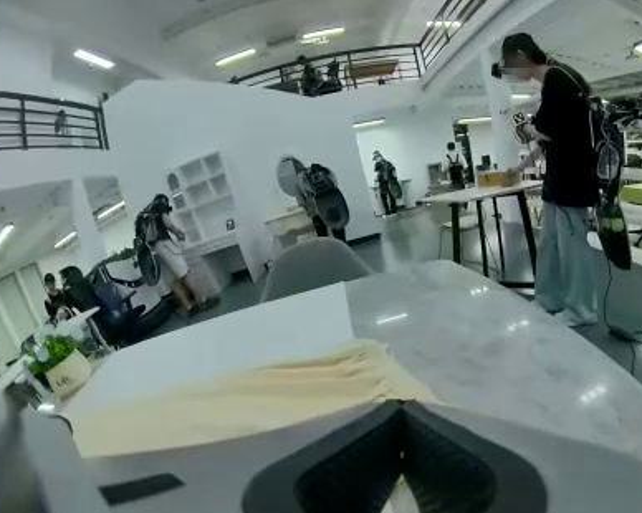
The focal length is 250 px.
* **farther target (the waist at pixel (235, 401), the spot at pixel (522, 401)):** the waist at pixel (235, 401)
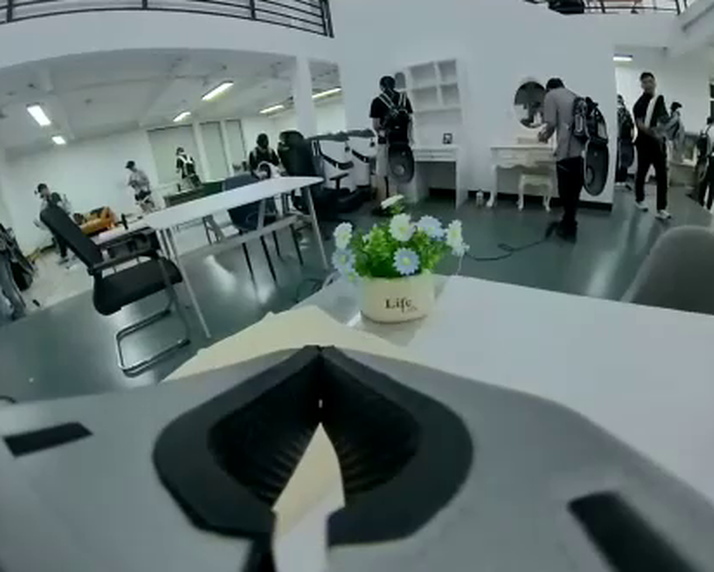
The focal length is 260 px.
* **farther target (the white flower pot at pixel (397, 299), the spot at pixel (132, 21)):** the spot at pixel (132, 21)
